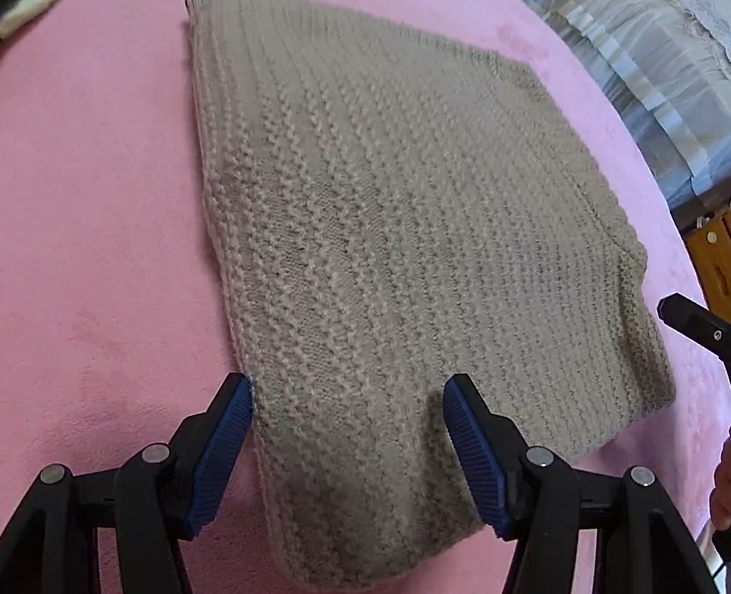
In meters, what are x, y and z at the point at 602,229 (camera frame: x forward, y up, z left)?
(0.199, 0.041, -0.149)

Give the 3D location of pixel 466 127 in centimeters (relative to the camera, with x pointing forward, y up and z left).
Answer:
(18.1, 9.0, -5.5)

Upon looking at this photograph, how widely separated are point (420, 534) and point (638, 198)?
43.9cm

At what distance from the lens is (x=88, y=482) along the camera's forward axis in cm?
5.9

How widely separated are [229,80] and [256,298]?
0.096m

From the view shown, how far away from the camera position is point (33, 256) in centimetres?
11.0

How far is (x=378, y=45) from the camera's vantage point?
0.182 metres

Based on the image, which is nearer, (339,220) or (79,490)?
(79,490)

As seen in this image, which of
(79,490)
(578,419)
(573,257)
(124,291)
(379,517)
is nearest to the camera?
(79,490)

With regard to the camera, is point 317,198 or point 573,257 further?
point 573,257

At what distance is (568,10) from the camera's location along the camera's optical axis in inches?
30.15

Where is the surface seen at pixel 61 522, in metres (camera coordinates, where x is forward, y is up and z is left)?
(0.044, -0.044, 0.057)

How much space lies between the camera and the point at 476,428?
0.087 meters

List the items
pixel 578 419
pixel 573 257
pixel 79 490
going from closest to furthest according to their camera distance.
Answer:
pixel 79 490, pixel 578 419, pixel 573 257

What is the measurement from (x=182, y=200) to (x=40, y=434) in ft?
0.381

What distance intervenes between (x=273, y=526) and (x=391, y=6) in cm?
43.1

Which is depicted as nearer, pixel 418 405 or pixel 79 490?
pixel 79 490

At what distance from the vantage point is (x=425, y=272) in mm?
138

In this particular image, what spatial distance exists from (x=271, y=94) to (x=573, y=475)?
0.159 m

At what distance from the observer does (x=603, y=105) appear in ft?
1.399

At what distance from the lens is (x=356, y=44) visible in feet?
0.567

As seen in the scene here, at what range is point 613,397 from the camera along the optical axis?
17.4cm

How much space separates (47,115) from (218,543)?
0.220 meters
